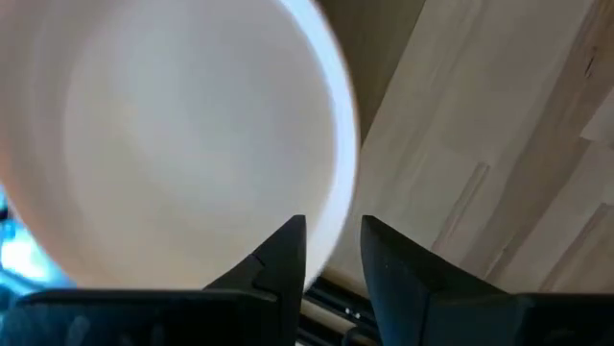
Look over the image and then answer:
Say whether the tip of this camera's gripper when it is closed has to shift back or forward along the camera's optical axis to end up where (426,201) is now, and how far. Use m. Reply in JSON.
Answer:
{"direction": "forward", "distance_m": 0.176}

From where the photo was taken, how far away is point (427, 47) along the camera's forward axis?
0.833 feet

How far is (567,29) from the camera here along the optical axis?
22.9cm

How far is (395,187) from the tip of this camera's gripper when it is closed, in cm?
19.3

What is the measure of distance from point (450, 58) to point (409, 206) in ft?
0.433

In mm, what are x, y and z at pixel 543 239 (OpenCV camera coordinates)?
(206, 56, 270)

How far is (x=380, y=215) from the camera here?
299mm

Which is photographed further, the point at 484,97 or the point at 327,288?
the point at 327,288

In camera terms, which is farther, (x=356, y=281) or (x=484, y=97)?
(x=356, y=281)

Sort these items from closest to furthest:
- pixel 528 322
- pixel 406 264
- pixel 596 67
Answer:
pixel 528 322
pixel 406 264
pixel 596 67

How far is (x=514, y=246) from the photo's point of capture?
10.90 inches

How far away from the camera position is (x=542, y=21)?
0.231m

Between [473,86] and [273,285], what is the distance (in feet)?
0.845

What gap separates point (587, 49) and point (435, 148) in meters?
0.127

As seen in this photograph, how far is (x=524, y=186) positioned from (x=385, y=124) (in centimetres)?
12.9

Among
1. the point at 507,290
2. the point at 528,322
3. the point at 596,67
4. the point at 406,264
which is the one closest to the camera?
the point at 528,322

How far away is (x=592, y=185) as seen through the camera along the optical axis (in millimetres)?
251

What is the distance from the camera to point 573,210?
0.259 metres

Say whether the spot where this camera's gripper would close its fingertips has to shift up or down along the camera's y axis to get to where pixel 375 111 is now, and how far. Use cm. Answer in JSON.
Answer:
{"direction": "up", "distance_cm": 7.7}

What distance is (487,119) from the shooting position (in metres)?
0.257

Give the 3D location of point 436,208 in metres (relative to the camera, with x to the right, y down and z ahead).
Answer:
(0.117, 0.030, 0.285)

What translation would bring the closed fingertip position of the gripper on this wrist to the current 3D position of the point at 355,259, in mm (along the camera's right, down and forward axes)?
(37, 67, 208)

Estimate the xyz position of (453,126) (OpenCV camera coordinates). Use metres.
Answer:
(0.123, -0.042, 0.264)

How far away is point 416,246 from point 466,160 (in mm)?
218

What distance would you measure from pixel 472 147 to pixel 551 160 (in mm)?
62

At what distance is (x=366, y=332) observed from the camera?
1.044ft

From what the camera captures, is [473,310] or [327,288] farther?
[327,288]
